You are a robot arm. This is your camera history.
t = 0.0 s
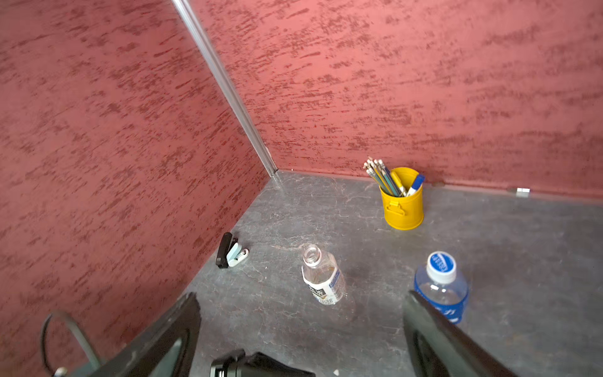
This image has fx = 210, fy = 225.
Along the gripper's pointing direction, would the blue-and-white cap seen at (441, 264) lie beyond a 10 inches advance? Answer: no
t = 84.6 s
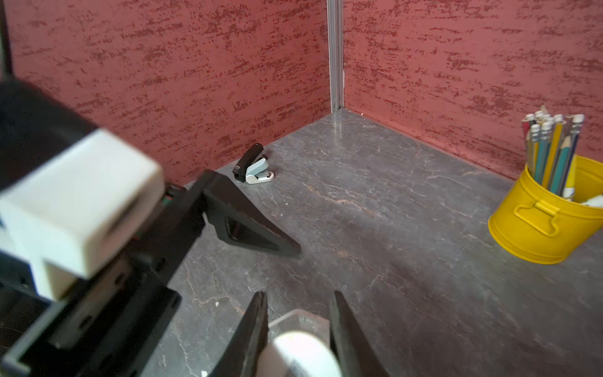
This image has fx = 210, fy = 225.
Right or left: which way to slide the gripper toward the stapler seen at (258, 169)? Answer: Looks like left.
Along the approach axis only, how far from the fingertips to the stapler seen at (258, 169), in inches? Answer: 15.5 inches ahead.
